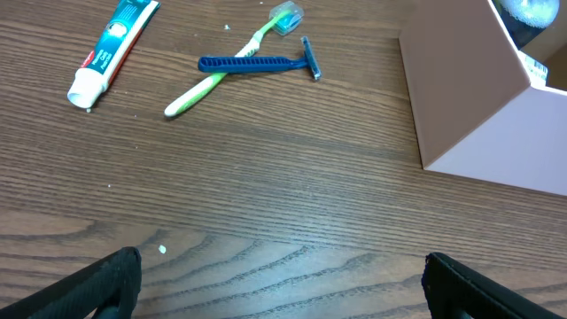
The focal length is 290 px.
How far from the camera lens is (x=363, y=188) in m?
0.225

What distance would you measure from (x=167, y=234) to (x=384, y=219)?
0.152 meters

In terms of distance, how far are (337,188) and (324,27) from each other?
0.199 metres

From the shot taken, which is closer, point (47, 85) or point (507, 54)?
point (507, 54)

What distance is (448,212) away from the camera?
23.0 cm

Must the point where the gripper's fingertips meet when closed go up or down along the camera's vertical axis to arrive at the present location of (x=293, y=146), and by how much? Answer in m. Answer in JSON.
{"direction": "up", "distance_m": 0.045}

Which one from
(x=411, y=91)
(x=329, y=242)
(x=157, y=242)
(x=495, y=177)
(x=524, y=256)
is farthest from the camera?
(x=411, y=91)

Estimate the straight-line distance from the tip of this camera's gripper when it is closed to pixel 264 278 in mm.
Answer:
93

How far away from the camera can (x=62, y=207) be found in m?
0.176

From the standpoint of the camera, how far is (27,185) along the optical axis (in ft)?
0.586

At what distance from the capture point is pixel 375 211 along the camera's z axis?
0.217 m

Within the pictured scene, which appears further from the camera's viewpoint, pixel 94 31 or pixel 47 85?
pixel 94 31

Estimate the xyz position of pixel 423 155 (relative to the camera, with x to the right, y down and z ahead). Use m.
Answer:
(0.121, -0.004, 0.250)

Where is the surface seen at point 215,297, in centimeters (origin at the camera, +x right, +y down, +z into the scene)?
(-4.1, 8.0, 16.8)

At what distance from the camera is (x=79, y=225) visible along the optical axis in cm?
17.3

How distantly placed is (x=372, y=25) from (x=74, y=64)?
31.1cm

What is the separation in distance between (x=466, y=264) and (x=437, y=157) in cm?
8.3

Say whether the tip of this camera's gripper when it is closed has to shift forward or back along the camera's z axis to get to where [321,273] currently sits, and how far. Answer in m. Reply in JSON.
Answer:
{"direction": "forward", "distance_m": 0.091}

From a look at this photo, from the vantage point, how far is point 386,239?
0.207 meters

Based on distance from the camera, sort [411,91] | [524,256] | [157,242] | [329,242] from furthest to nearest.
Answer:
[411,91], [524,256], [329,242], [157,242]

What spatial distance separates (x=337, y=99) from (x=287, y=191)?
0.110 meters

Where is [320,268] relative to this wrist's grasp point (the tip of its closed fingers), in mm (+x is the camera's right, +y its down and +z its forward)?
(24, 37, 93)

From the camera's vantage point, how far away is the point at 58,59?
231 mm

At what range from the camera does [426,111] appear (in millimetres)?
256

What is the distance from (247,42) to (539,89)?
0.234m

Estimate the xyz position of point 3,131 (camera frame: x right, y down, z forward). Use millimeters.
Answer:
(-191, -20, 193)
